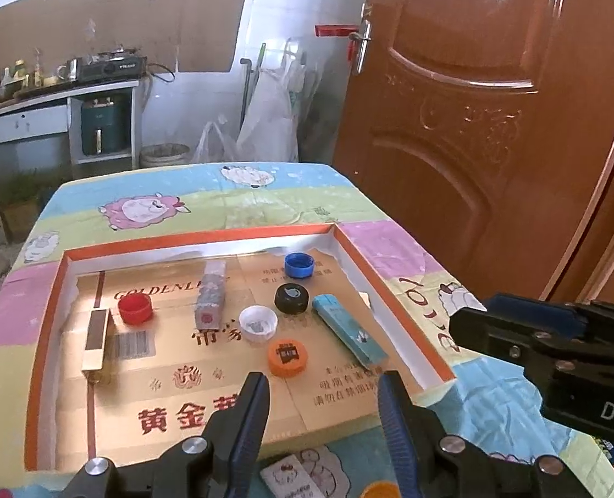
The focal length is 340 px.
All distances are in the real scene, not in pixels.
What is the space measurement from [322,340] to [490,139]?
0.555m

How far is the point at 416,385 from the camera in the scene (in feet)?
0.805

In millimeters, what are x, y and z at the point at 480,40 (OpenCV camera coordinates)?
(349, -455, 544)

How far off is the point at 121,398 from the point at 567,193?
2.140ft

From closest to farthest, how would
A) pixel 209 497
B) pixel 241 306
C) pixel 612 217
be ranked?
pixel 209 497 < pixel 241 306 < pixel 612 217

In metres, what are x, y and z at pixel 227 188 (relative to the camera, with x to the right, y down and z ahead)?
(-0.124, -0.097, 0.514)

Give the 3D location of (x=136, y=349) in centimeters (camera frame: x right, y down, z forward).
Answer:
(-13.4, 7.4, 23.0)

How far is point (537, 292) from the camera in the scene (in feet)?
1.683

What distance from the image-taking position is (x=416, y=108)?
761 mm

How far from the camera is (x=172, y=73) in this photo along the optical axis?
5.445 ft

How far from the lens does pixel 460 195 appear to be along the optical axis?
26.42 inches

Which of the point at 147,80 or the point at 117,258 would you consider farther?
the point at 147,80

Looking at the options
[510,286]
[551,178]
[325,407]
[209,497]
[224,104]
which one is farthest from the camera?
[224,104]

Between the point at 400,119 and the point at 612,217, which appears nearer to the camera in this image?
the point at 612,217

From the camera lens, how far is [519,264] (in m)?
0.550

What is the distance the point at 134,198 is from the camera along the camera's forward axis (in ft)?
1.504

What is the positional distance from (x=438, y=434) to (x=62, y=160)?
1998 millimetres

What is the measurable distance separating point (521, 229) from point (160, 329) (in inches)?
23.72

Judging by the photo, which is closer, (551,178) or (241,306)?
(241,306)

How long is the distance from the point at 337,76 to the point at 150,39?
43.52 inches

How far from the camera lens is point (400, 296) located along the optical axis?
0.345m

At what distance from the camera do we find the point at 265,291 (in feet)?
1.028

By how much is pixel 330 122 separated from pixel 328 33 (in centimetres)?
48.5
